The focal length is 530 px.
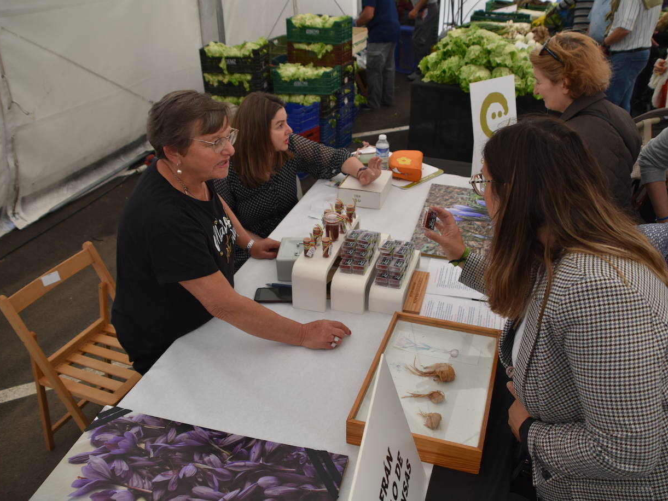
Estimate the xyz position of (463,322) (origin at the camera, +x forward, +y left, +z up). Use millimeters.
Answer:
(2054, -508, -282)

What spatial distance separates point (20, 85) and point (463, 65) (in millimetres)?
3714

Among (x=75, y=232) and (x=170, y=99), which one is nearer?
(x=170, y=99)

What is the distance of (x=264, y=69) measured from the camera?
535cm

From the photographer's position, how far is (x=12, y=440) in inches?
108

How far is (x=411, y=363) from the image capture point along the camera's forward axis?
1.78 metres

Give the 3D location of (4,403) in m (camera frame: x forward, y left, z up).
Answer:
(2.95, 1.83, -0.85)

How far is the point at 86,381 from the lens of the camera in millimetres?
2377

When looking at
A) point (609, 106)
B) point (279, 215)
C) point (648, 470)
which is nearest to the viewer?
point (648, 470)

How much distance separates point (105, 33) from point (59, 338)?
3233mm

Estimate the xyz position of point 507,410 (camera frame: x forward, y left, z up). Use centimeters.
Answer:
(166, -55, -51)

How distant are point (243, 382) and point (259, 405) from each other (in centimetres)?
13

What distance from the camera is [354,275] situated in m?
2.10

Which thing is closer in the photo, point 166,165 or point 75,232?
point 166,165

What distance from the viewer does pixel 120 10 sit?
5.28 m

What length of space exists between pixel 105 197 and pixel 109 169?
1.72 ft

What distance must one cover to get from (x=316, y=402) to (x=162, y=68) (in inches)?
210

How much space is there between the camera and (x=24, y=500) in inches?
95.3

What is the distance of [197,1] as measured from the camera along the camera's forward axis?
615 centimetres

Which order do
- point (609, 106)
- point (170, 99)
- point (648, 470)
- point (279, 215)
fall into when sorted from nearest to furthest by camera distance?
point (648, 470), point (170, 99), point (609, 106), point (279, 215)

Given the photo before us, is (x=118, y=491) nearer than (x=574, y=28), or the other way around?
(x=118, y=491)

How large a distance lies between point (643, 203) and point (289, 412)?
2.73 meters

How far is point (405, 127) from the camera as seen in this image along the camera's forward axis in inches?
271
